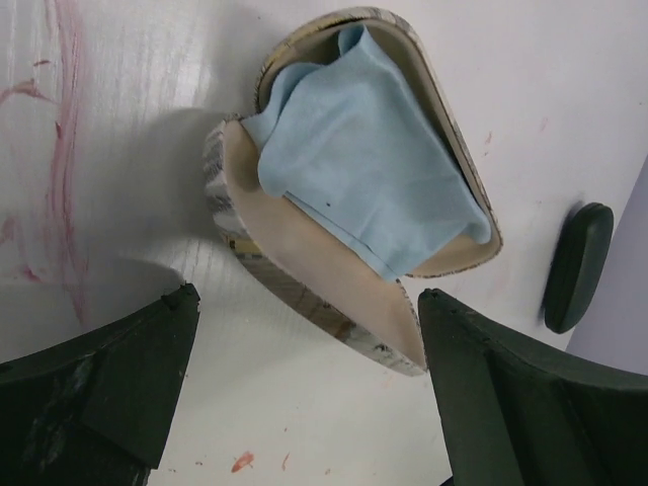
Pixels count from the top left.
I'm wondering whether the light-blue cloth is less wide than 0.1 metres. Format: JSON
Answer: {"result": true}
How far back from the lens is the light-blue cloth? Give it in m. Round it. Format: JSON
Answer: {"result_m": 0.16}
